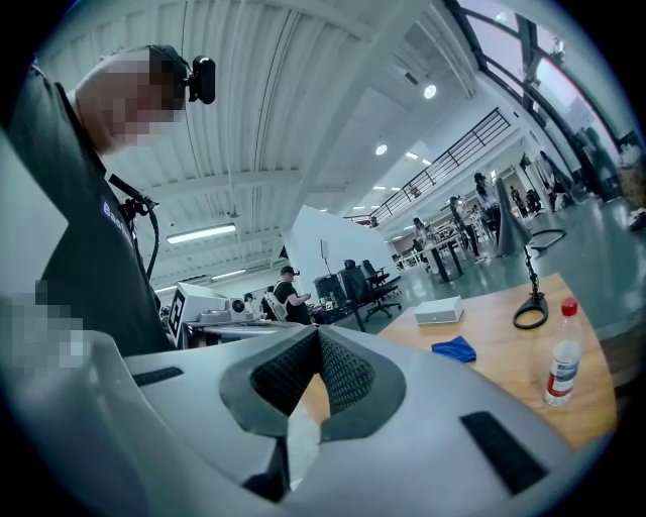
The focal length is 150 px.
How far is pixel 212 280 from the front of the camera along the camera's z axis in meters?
4.04

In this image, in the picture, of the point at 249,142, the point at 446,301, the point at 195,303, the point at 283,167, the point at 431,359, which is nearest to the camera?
the point at 431,359

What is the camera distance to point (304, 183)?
2.13m

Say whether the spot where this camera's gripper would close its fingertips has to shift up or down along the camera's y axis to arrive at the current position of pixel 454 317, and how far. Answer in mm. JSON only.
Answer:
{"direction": "down", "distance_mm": 255}

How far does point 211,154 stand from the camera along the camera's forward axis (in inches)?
51.77

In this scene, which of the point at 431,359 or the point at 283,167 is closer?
the point at 431,359

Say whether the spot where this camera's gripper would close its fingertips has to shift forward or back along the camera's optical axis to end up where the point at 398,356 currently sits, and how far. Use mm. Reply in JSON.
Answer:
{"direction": "back", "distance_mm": 47}

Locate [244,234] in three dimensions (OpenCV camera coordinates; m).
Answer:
(-1.723, -0.439, 3.264)

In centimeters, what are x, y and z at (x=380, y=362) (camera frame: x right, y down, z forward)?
(2.7, 4.9, 5.8)

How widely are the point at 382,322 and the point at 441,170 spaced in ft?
17.68

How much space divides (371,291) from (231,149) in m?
2.87

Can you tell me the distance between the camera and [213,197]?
193.7 centimetres

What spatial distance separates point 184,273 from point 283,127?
452.7cm

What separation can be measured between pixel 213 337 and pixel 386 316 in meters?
2.64

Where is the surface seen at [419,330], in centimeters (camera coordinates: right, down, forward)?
(51.9, 40.3, 67.0)

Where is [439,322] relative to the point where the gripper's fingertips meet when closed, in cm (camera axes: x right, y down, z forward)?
(62.3, 30.2, 52.6)

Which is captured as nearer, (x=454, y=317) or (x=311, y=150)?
(x=454, y=317)

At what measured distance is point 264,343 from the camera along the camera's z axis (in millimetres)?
75

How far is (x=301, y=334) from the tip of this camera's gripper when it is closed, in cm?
1.5

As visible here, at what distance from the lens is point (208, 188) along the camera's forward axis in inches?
60.57

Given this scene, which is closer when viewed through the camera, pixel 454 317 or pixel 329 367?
pixel 329 367

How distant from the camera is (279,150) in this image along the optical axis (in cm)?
168.8

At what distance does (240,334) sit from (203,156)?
204.8 cm

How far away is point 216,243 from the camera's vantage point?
303.7 cm

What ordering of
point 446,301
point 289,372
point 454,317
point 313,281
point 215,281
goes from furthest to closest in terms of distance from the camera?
point 215,281 > point 313,281 > point 446,301 > point 454,317 > point 289,372

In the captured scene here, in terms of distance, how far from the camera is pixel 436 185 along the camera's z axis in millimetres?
4317

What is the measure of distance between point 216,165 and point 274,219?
70.40 inches
